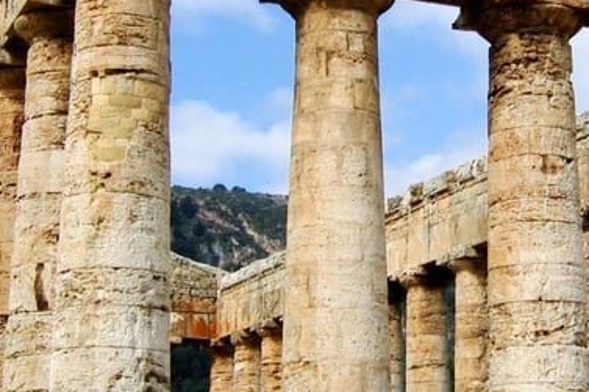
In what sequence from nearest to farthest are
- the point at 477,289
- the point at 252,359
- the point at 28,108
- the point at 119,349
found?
the point at 119,349 < the point at 28,108 < the point at 477,289 < the point at 252,359

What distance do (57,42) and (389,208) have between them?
52.6 feet

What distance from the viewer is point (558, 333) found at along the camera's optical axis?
1737 centimetres

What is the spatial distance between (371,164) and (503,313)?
271 centimetres

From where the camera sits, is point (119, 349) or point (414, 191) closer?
point (119, 349)

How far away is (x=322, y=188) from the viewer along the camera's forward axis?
659 inches

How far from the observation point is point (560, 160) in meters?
18.0

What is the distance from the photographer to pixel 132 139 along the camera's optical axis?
1618cm

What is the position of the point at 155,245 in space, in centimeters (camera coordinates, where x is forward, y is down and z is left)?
(1603, 57, 157)

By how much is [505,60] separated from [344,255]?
3894mm

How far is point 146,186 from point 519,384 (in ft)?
17.4

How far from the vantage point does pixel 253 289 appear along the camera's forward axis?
3888 cm

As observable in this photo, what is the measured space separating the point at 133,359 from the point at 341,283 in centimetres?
260

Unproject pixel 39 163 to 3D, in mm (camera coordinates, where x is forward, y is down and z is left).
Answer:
(19237, -453, 3438)

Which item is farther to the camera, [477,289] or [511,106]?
[477,289]

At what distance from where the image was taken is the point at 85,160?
53.1ft

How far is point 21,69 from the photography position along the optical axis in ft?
71.8

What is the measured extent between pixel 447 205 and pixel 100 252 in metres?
16.2

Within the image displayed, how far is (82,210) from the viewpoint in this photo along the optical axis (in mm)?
15984

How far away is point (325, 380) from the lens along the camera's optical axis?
16.2 metres

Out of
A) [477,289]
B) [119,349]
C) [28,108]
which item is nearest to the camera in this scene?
[119,349]

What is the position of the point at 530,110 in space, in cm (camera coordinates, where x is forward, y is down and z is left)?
(1818, -114, -314)
